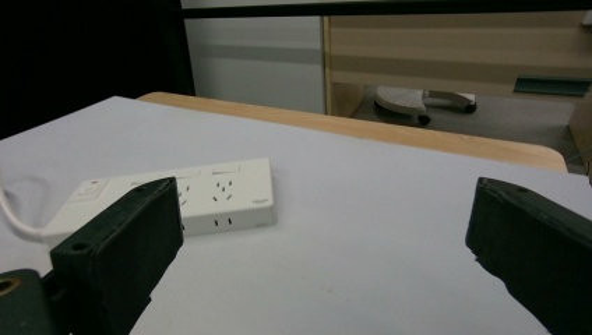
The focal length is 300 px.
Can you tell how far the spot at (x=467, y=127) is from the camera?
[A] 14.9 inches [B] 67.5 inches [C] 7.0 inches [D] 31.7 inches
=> B
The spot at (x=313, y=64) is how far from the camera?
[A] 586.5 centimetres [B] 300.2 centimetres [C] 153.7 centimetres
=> C
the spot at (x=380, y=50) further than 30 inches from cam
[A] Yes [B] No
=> A
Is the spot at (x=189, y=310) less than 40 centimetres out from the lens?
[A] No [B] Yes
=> B
